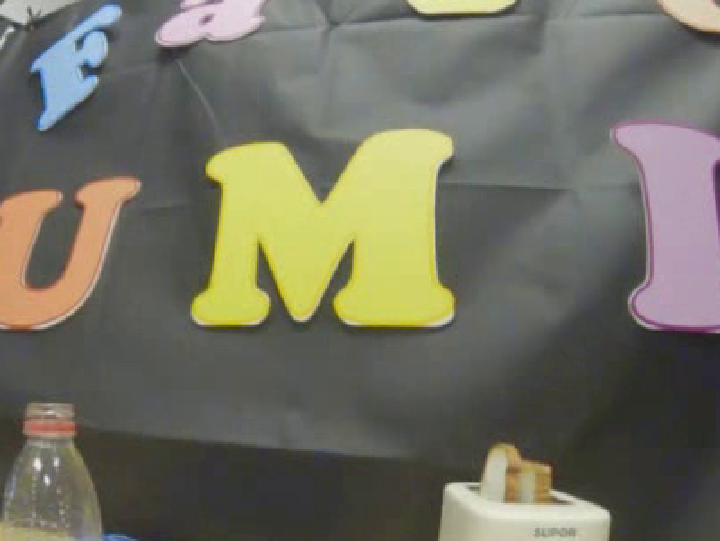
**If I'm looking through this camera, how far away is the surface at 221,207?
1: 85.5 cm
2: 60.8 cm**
1: 85.5 cm

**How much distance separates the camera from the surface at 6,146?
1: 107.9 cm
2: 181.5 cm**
1: 107.9 cm

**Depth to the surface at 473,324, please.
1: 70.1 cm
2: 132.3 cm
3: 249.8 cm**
1: 70.1 cm

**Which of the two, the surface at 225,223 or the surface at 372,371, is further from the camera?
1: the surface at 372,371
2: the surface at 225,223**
2: the surface at 225,223

